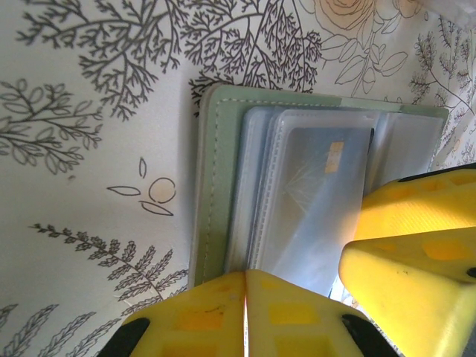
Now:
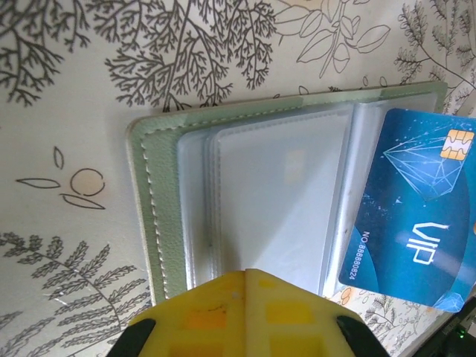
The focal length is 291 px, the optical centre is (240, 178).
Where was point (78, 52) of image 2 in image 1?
[169, 73]
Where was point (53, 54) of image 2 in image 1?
[151, 75]
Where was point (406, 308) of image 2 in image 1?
hidden
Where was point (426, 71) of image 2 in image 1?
[433, 92]
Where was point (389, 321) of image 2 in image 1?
hidden
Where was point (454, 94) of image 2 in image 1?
[453, 113]
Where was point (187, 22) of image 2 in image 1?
[255, 48]
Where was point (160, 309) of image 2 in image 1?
on the gripper
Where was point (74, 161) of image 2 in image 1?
[154, 171]
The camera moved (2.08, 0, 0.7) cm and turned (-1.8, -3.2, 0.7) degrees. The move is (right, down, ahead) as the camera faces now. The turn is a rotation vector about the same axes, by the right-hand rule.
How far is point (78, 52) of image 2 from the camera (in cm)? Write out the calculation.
Match in image 1: (169, 73)
Lens distortion: small
Without the rotation = (169, 73) rotated by (1.8, 3.2, -0.7) degrees = (184, 65)
Parallax in x = 184 - 78 = 106 px
Pixels from centre = 184 - 240 = -56 px
Depth = (focal length · move right - pixels from centre · move ahead) / parallax = (291 · 2.08 - (-56) · 0.7) / 106 = (605.28 - (-39.2)) / 106 = 644.48 / 106 = 6.1 cm
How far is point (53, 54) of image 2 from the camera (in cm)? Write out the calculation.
Match in image 1: (151, 75)
Lens distortion: small
Without the rotation = (151, 75) rotated by (1.8, 3.2, -0.7) degrees = (166, 67)
Parallax in x = 166 - 53 = 113 px
Pixels from centre = 166 - 240 = -74 px
Depth = (focal length · move right - pixels from centre · move ahead) / parallax = (291 · 2.08 - (-74) · 0.7) / 113 = (605.28 - (-51.8)) / 113 = 657.08 / 113 = 5.8 cm
